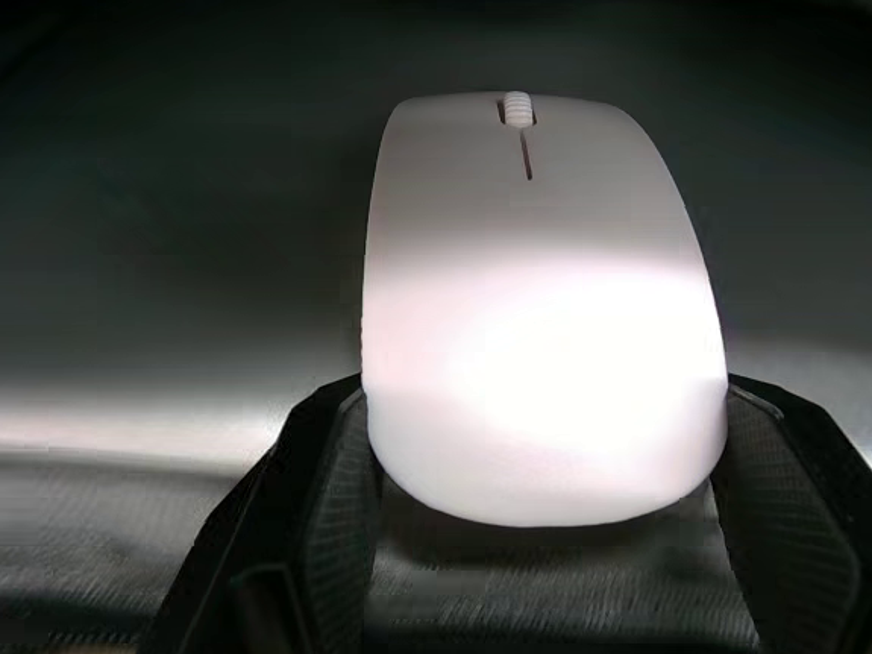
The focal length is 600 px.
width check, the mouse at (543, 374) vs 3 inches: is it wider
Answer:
No.
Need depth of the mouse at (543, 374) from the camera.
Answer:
8.4 centimetres, roughly.
